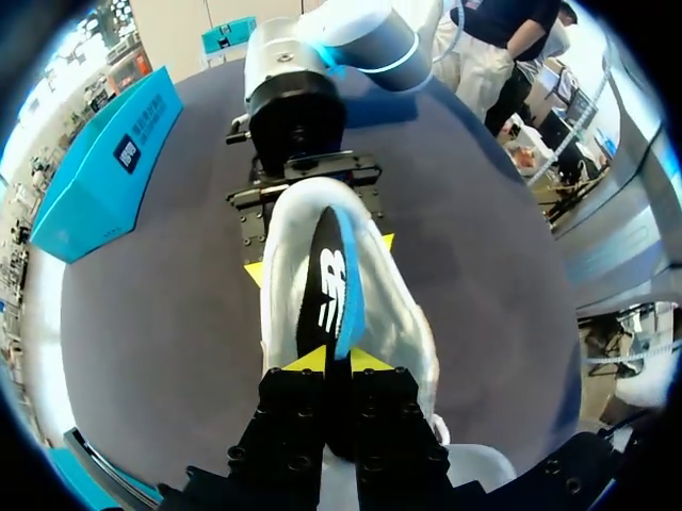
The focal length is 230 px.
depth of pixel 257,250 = 163 mm
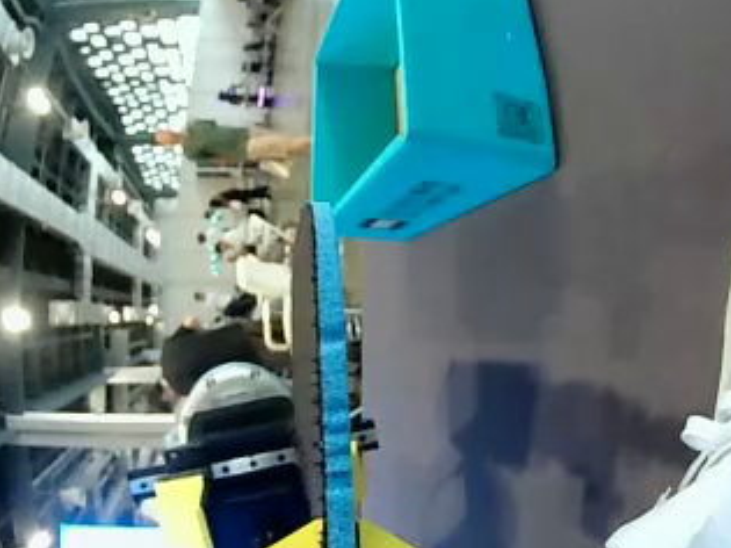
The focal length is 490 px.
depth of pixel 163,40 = 6545 mm
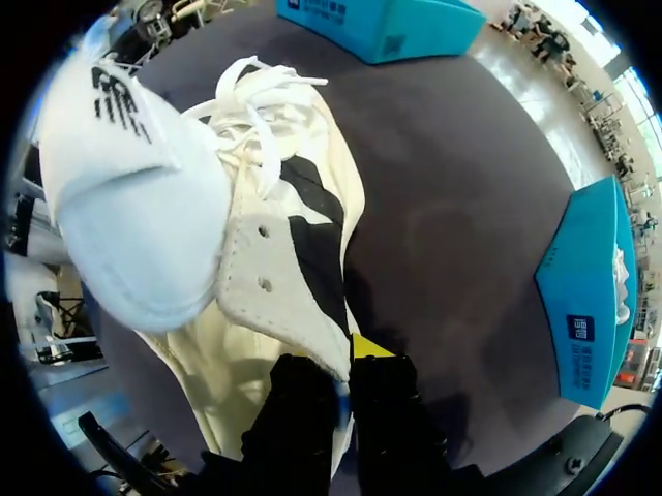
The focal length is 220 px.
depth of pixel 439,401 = 200 mm
